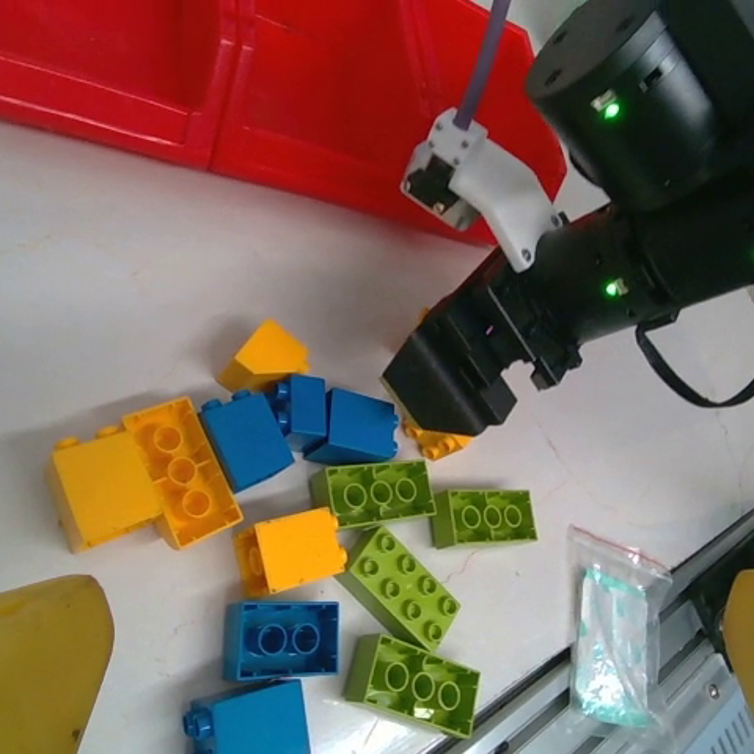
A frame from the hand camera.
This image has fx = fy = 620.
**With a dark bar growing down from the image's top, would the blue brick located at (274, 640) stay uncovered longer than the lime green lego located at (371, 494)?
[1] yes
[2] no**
[1]

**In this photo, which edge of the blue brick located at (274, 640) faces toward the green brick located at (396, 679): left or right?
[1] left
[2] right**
[2]

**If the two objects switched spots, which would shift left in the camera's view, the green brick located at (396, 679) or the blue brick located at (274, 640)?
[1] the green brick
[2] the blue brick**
[1]

